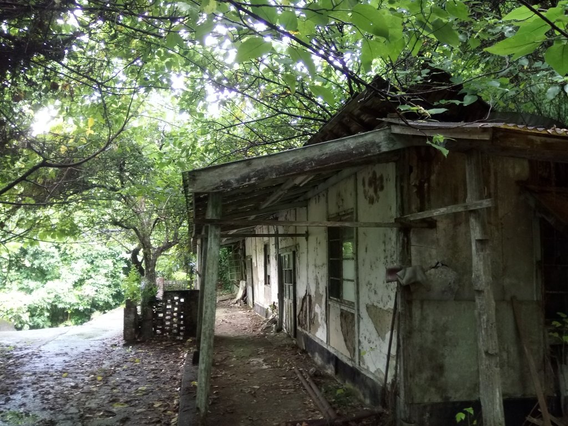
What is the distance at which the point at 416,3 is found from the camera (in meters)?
2.77

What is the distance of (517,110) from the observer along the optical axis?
250 inches

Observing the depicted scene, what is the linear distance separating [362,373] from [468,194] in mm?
3178

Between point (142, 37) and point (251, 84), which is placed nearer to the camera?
point (142, 37)

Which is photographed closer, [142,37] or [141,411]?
[142,37]

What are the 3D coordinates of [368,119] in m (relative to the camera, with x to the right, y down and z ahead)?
(1.07, -1.19, 5.40)

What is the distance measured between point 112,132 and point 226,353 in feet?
17.2

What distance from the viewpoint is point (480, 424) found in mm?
4531

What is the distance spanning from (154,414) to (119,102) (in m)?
5.03

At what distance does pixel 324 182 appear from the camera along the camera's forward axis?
7605mm

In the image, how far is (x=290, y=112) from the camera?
9297 mm

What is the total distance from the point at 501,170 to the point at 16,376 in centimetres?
874

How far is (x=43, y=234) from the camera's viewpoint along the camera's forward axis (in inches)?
307

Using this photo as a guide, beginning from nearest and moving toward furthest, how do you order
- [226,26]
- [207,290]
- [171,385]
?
[226,26] < [207,290] < [171,385]

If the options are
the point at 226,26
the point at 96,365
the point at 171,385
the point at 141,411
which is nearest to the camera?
the point at 226,26

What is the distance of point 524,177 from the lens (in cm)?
503

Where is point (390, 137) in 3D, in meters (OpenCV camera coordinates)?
(1.07, -0.76, 4.29)

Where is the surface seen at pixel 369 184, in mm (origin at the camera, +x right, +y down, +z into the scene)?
(1172, -391, 5809)

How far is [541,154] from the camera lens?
13.2ft

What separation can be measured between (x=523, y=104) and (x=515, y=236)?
2698mm

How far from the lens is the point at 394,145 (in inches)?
169

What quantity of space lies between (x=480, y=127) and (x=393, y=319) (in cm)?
239

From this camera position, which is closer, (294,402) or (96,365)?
(294,402)
